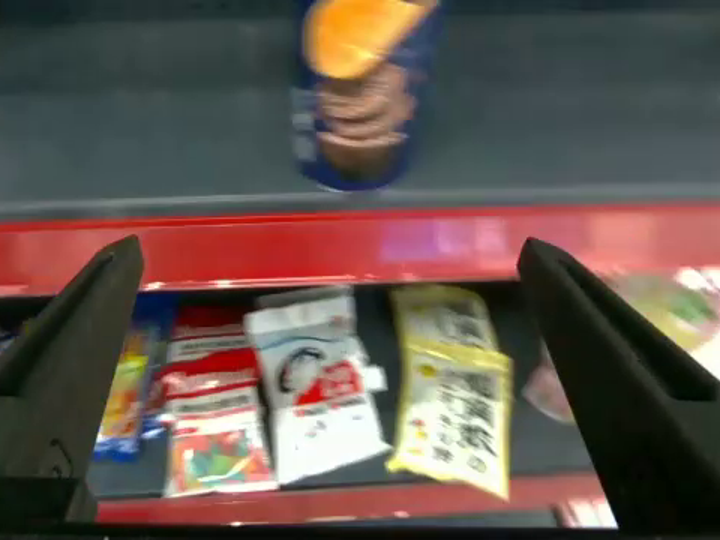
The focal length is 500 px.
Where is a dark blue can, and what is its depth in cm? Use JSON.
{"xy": [360, 90], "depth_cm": 22.9}
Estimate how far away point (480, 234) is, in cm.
27.1
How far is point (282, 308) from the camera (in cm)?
65.1
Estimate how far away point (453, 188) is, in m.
0.270
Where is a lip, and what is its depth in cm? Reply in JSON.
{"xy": [306, 246], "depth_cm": 26.6}
